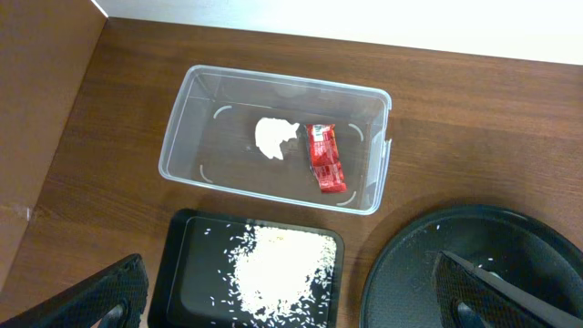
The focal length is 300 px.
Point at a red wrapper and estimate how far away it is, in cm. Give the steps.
Location: (324, 160)
Endpoints: (318, 124), (331, 192)
Size in the image = √((331 - 318)² + (192 - 124)²) = 69 px
Physical size ≈ 11.8 cm
Distance = focal length × physical size / size in the image = 300 × 11.8 / 69 = 51.3 cm
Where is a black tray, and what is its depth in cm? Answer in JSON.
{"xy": [193, 256], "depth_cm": 48.1}
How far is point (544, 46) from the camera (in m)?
0.508
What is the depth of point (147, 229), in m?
0.501
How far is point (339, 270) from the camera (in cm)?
45.7
